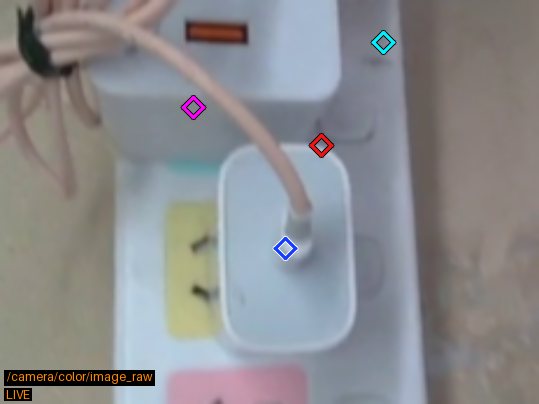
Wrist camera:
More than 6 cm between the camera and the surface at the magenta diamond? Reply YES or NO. YES
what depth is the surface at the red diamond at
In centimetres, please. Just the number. 19.9
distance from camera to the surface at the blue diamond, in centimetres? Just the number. 15.5
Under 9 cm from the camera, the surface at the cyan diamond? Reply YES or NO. NO
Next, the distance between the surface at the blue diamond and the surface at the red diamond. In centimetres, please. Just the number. 5.1
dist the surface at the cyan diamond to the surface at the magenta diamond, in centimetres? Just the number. 7.0
